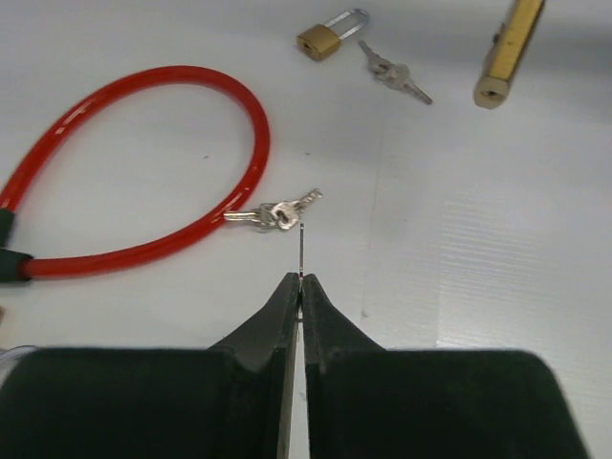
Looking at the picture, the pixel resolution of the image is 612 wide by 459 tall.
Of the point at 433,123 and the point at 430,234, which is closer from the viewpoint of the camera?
the point at 430,234

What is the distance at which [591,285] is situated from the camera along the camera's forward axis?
0.788ft

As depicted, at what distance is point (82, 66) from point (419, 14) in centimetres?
31.3

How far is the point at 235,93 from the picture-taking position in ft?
1.00

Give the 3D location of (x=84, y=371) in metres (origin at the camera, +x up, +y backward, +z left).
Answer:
(-0.012, -0.033, 0.020)

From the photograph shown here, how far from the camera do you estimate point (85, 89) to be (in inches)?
12.63

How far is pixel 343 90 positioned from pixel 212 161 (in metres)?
0.12

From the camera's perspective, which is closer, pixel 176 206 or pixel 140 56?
pixel 176 206

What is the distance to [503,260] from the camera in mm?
248

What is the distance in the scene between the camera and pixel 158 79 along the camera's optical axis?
1.036 ft

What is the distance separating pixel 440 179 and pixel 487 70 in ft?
0.48

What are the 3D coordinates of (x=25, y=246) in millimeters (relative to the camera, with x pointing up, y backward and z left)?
(-8, -263, 203)

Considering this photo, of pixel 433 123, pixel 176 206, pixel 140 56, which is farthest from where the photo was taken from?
pixel 140 56

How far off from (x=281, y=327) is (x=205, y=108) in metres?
0.26

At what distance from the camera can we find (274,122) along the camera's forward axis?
0.30 meters

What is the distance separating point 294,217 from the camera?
0.26 m

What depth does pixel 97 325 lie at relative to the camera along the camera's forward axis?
0.24m

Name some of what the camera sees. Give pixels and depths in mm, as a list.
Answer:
- small padlock (325, 38): 321 mm
- thin key (301, 251): 256 mm
